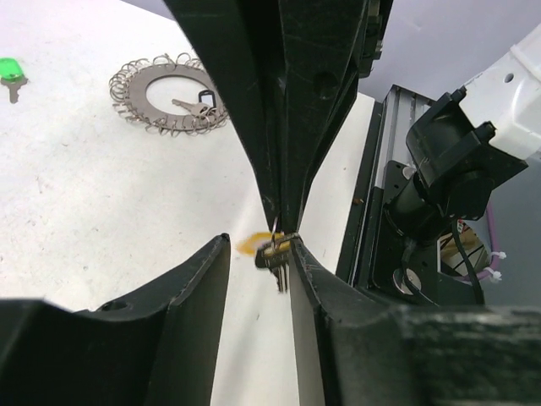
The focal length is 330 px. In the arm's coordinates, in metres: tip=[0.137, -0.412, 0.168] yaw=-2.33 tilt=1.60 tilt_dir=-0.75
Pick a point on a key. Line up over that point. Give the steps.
Key: pixel (13, 85)
Where the gripper would land: (220, 351)
Error right in the image ≈ -0.275 m
Error up in the image ≈ 0.272 m
Image right, in the arm's axes = (cos(yaw), sin(yaw)) = (cos(-2.33), sin(-2.33)) = (-0.688, -0.725)
Image up, in the arm's axes = (-sin(yaw), cos(yaw)) = (0.725, -0.688)
Move = error right × image right + error up × image up = -0.275 × (-0.688, -0.725) + 0.272 × (0.725, -0.688) = (0.386, 0.012) m
New position = tip + move = (0.137, -0.412) + (0.386, 0.012) = (0.523, -0.400) m
Distance to move = √(0.386² + 0.012²) = 0.386 m
Lined up before moving (within 0.02 m)? 0.386 ≥ 0.02, so no
